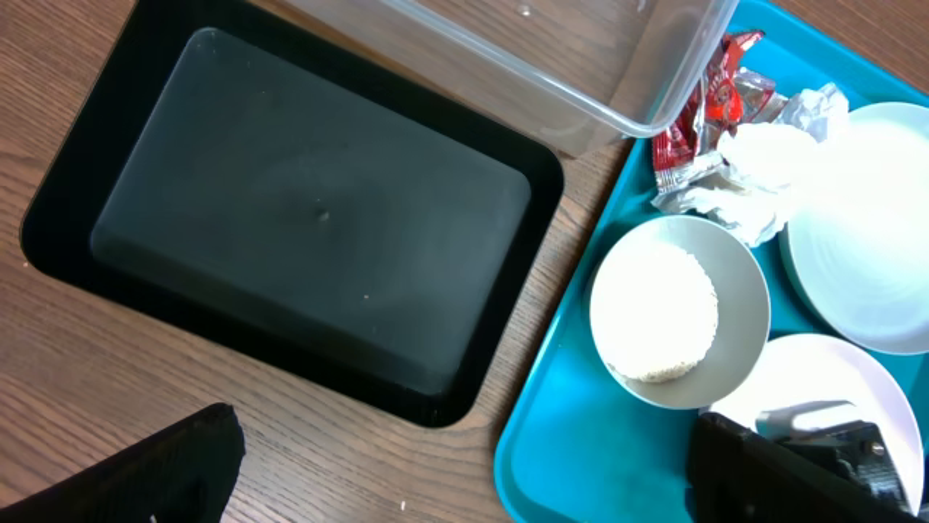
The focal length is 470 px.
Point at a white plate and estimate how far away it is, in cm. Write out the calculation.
Position in the image: (857, 238)
Endpoints: (854, 112), (854, 342)
Apparent size = 342 - 112 = 230 px
True size: about 17.2 cm
Depth = focal length * true size / apparent size = 470 * 17.2 / 230 = 35.1 cm
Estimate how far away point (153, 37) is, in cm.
28.1
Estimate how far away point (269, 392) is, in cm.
30.7
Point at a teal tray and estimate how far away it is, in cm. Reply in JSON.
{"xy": [591, 449], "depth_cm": 33.0}
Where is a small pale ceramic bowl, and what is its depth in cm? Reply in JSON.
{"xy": [704, 385], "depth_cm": 30.9}
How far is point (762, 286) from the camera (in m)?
0.299
